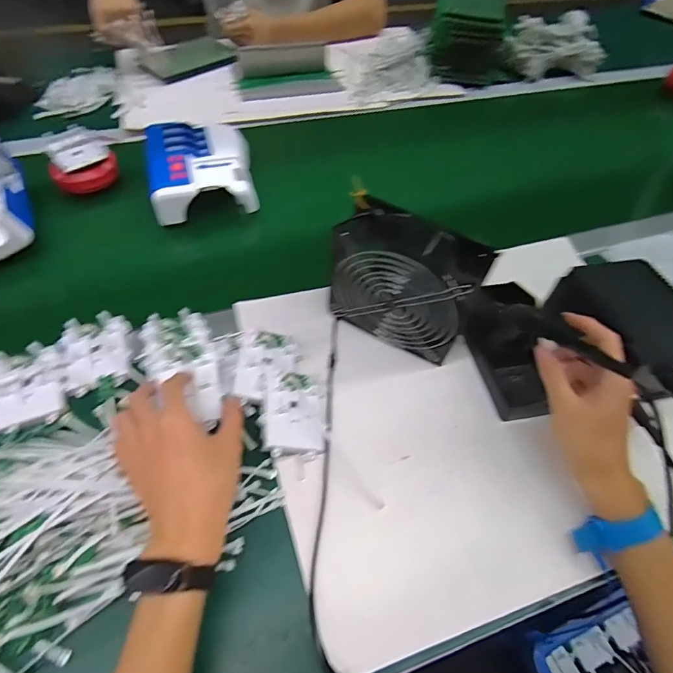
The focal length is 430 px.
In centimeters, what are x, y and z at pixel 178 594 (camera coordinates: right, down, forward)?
(-10.3, 16.9, 28.5)

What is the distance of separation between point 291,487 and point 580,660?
1.957 feet

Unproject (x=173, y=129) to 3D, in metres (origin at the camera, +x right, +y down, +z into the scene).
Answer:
(-0.238, -0.301, 0.632)

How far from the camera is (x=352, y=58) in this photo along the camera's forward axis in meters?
0.866

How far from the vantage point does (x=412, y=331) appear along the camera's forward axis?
18.56 inches

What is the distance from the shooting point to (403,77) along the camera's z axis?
0.856 metres

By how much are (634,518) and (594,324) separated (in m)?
0.166

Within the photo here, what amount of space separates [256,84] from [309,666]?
35.37 inches

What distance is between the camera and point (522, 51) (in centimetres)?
88.5

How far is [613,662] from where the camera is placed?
0.657 metres

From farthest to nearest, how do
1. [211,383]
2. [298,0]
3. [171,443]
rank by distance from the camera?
1. [298,0]
2. [211,383]
3. [171,443]

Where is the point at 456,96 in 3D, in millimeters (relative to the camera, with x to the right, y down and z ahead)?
(236, -472, 854)

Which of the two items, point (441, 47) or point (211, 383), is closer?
point (211, 383)

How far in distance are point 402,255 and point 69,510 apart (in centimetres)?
36.0

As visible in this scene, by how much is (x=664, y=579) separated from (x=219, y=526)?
35.0 cm

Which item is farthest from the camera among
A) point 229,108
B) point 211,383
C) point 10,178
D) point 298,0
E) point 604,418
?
point 298,0

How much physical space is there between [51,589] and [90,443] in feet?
0.397

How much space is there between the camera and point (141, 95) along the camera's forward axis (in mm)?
785

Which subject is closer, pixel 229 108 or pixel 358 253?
pixel 358 253

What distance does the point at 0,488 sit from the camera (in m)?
0.369

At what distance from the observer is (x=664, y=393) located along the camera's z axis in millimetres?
440

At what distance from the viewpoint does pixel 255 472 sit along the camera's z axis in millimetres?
409
